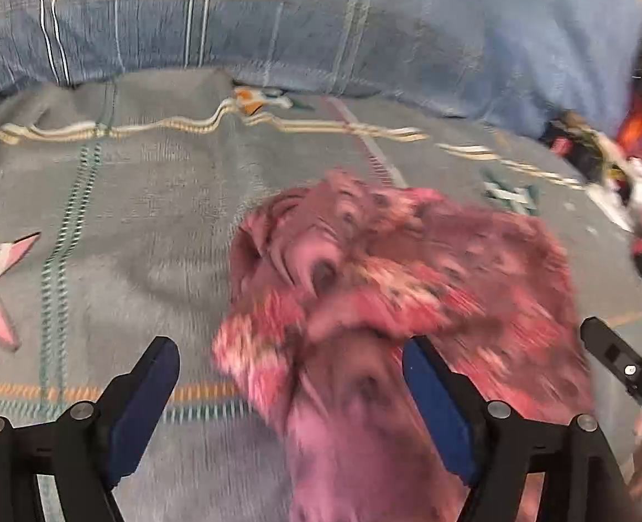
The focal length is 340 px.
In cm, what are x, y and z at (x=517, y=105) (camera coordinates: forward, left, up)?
(40.0, -29.2, 22.2)

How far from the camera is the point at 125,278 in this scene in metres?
0.17

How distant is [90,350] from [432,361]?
162mm

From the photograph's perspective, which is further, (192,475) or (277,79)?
(277,79)

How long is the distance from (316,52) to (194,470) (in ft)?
1.18

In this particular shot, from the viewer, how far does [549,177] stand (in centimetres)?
40.7

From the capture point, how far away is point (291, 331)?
138mm

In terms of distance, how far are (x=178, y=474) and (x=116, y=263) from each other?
0.403 feet

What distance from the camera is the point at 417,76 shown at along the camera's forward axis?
343 mm

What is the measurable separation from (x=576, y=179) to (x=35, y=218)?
69.4 cm

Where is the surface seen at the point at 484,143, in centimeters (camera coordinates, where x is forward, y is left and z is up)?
(38.8, -21.5, 14.9)

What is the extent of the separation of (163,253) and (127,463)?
0.15 metres

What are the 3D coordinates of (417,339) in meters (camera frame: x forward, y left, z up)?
(0.103, -0.031, -0.025)

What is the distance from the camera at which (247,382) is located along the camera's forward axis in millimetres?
131

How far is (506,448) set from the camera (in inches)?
2.29

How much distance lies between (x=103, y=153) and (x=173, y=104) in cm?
8.5

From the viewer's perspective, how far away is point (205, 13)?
242 mm

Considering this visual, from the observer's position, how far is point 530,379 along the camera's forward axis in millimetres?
156

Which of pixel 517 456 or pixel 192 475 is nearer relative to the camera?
pixel 517 456

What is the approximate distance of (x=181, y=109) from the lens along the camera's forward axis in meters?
0.26

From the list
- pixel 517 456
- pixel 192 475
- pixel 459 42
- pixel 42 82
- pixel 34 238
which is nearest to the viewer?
pixel 517 456

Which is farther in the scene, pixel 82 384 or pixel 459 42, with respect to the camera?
pixel 459 42

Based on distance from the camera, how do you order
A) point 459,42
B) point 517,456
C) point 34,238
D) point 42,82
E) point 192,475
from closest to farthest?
point 517,456, point 192,475, point 34,238, point 42,82, point 459,42
